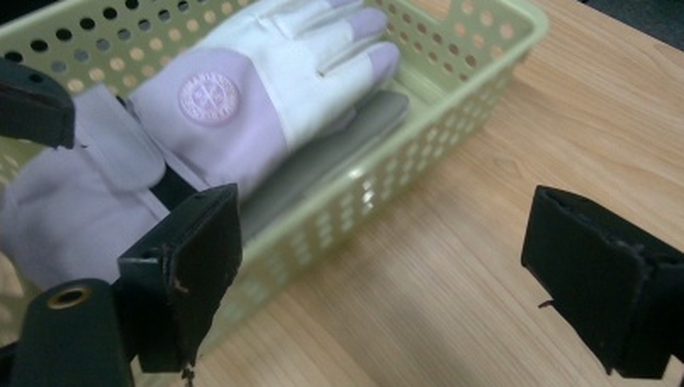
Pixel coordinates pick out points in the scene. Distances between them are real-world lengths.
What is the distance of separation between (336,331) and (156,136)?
13.8 centimetres

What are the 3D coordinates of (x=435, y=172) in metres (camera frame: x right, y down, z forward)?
(0.062, -0.014, 0.245)

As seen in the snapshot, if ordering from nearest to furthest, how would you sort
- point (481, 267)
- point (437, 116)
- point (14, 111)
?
point (14, 111)
point (437, 116)
point (481, 267)

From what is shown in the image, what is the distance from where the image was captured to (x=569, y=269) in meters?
0.08

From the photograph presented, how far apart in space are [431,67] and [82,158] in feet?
0.74

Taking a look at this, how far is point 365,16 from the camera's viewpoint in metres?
0.23

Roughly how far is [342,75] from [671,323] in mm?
179

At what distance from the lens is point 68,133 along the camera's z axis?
0.372 feet

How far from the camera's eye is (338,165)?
0.23m

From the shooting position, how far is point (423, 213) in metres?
0.23

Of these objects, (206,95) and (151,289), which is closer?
(151,289)

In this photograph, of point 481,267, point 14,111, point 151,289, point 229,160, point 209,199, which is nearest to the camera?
point 151,289

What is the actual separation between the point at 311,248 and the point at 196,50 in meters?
0.13

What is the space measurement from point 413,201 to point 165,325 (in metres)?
0.19

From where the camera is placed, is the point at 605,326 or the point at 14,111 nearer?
the point at 605,326

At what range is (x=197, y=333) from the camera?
7.1 centimetres

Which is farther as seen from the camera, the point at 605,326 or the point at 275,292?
the point at 275,292

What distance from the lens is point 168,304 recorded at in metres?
0.06

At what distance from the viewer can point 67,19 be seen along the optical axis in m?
0.22

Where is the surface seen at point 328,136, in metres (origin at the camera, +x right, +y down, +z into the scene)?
(-0.009, -0.036, 0.235)

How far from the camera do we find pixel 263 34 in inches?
8.26

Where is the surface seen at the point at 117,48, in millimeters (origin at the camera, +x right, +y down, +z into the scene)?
(-152, -99, 249)

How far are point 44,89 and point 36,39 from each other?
160mm
